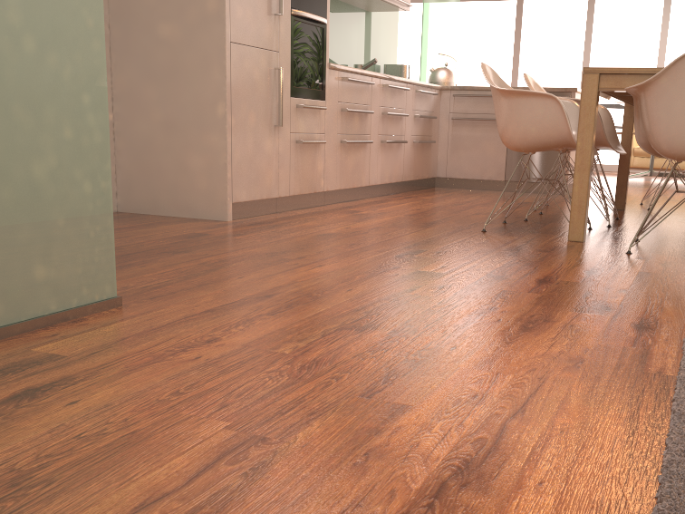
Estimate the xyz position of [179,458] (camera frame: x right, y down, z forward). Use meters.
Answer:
(-0.25, 0.31, 1.21)

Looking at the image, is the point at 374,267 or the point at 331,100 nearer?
the point at 374,267

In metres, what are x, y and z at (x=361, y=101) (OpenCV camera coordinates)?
(0.14, -1.08, 5.73)

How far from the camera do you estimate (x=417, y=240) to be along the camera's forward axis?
3.74m

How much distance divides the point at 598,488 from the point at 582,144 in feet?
9.57

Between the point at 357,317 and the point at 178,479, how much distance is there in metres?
1.07

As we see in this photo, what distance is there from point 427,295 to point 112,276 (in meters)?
0.93

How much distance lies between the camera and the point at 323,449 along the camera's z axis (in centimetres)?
125

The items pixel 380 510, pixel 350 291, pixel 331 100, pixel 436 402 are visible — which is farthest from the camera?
pixel 331 100

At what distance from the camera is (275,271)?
2.84 metres

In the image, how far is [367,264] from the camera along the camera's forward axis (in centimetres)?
304

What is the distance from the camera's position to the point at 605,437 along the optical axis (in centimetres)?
132

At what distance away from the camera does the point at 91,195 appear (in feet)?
6.93

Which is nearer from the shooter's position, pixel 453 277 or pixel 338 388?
pixel 338 388

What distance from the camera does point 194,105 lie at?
4277mm

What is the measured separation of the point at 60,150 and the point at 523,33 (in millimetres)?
10876

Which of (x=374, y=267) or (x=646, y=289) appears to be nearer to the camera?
(x=646, y=289)

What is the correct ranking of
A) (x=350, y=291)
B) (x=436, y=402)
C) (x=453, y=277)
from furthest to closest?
(x=453, y=277)
(x=350, y=291)
(x=436, y=402)

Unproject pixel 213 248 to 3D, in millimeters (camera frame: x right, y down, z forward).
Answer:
(-527, -30, 3321)

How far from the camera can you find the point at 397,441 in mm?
1292

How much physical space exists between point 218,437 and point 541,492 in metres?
0.52

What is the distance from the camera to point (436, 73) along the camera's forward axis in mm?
7497

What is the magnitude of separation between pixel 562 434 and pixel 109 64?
3748mm
